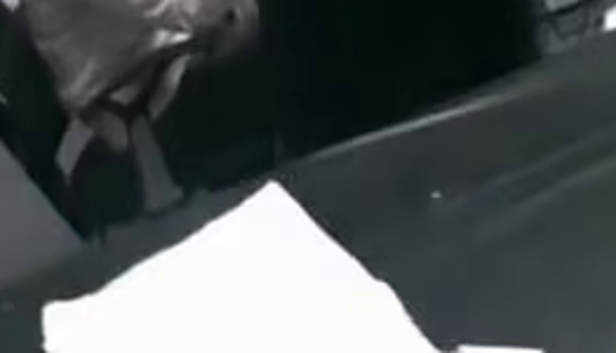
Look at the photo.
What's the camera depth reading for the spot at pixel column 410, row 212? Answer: about 443mm
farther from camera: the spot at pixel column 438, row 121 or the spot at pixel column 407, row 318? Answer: the spot at pixel column 438, row 121
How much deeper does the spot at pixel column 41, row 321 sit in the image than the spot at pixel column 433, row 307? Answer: about 81mm
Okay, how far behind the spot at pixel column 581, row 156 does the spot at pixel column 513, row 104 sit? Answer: about 69mm
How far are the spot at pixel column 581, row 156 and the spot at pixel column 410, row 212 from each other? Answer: about 108mm
